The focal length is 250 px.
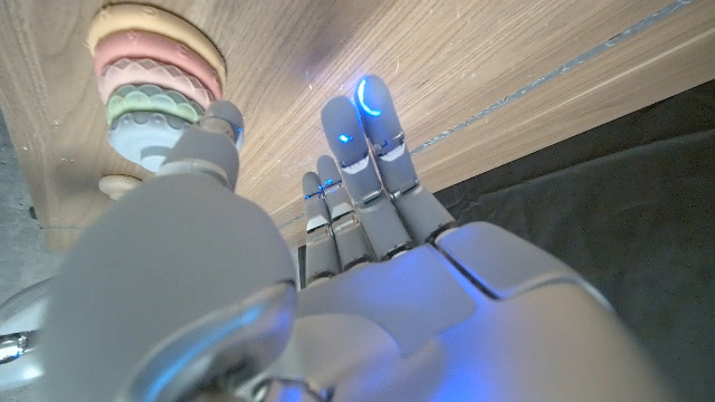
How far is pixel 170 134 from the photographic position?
177mm

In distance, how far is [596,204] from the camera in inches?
18.06

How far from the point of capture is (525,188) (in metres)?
0.543

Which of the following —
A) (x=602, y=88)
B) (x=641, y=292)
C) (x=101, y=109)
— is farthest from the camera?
(x=641, y=292)

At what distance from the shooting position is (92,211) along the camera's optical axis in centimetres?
46.5

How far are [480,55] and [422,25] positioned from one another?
0.086 m

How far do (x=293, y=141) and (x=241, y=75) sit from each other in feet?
0.404

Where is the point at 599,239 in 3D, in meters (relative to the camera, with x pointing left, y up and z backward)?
(-0.444, -0.054, -0.448)

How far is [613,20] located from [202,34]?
0.395 m

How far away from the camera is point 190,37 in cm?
18.9

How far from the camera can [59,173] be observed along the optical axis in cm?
34.6

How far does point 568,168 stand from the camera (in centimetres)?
49.5

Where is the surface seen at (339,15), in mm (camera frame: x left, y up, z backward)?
(11, 146, -206)

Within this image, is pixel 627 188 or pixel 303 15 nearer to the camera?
pixel 303 15

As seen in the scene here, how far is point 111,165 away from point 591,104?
72.4 centimetres

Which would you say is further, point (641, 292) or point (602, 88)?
point (641, 292)

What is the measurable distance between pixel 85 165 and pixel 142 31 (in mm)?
278

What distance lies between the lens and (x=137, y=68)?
17.0cm

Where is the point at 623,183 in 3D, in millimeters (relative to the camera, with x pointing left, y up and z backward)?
(-476, 38, -438)

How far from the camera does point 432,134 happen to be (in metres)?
0.406

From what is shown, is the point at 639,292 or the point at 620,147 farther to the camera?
the point at 620,147

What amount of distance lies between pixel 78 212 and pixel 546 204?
2.968 feet

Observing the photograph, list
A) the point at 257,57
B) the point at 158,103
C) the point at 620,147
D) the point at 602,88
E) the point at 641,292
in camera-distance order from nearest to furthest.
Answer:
the point at 158,103, the point at 257,57, the point at 602,88, the point at 641,292, the point at 620,147
